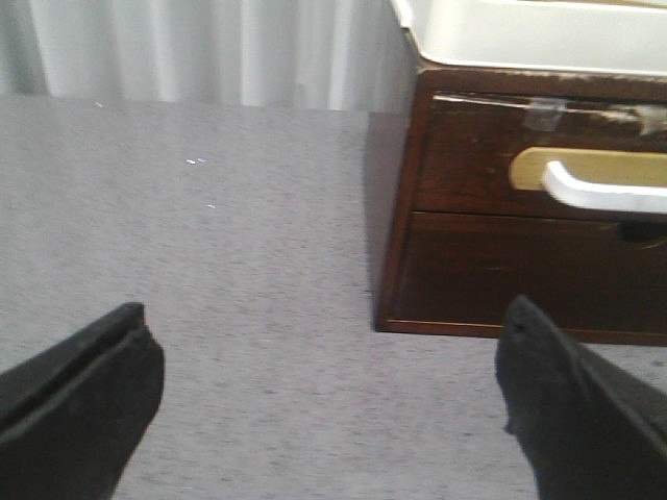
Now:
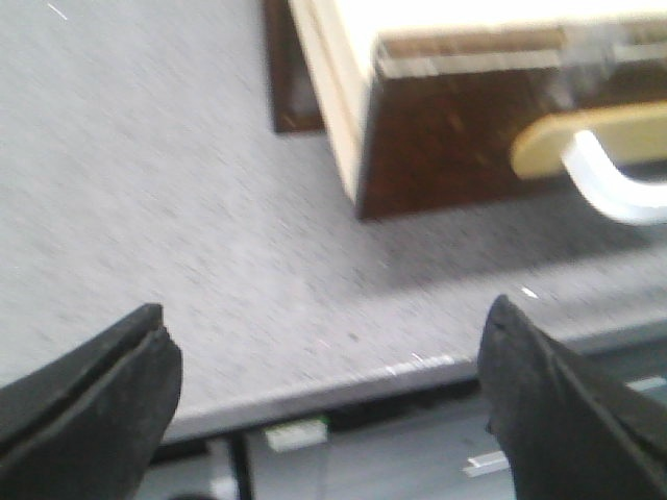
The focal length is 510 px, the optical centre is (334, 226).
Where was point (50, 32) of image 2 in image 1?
[196, 212]
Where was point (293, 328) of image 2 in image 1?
out of view
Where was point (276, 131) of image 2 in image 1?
[376, 324]
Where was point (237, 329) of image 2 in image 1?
out of view
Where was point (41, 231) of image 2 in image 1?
hidden
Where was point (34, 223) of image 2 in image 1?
hidden
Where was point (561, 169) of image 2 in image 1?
moved
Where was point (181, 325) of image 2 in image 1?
out of view
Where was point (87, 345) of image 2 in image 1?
on the gripper
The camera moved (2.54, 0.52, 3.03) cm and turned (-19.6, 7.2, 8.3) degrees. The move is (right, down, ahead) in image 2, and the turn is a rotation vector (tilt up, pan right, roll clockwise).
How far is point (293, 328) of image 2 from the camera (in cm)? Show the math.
Match in image 1: out of view, so can't triangulate
Depth ~ 29.6 cm
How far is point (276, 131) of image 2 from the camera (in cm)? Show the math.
Match in image 1: (376, 324)
Lens distortion: small
With the camera's turn undone = (376, 324) rotated by (19.6, -7.2, -8.3) degrees = (312, 146)
Disparity in x = 312 - 276 = 36 px
Pixels from centre = 312 - 334 = -22 px
Depth = (focal length * move right - pixels from centre * move ahead) / disparity = (510 * 2.54 - (-22) * 3.03) / 36 = (1295.4 - (-66.66)) / 36 = 1362.06 / 36 = 37.8 cm
